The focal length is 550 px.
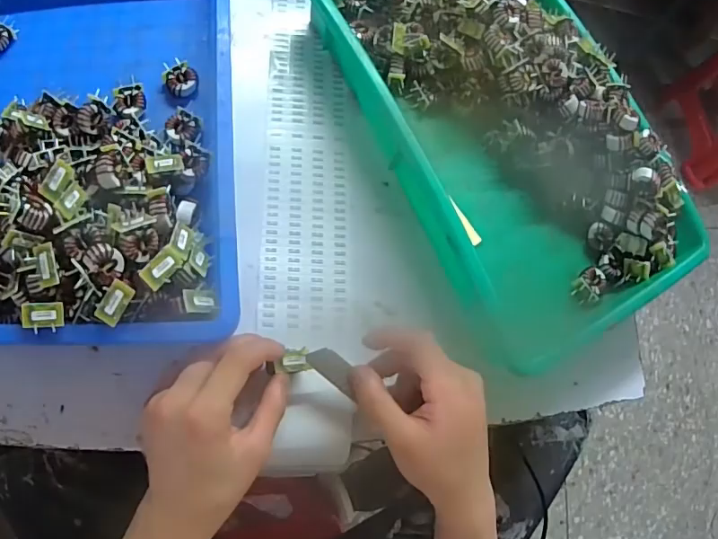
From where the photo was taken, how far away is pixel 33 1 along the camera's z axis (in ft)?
1.42

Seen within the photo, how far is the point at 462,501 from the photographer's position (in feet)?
1.08

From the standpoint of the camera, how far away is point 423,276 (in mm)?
417

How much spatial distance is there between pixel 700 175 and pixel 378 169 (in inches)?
63.01

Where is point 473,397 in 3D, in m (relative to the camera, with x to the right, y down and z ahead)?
(0.073, 0.081, 0.340)

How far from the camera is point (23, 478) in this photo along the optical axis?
0.43m

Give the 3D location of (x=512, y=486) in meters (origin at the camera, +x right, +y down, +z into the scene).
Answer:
(0.168, 0.230, 0.543)

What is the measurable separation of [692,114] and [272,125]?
1.62 metres

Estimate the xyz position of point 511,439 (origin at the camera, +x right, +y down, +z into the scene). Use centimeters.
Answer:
(17.0, 18.5, 57.1)

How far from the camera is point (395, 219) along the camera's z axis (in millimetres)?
427

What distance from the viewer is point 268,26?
1.504 ft

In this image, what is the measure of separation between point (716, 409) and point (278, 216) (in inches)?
59.50

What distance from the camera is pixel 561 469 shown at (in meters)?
0.57

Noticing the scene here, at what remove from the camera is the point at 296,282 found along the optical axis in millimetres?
399

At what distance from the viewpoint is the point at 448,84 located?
46.2 centimetres
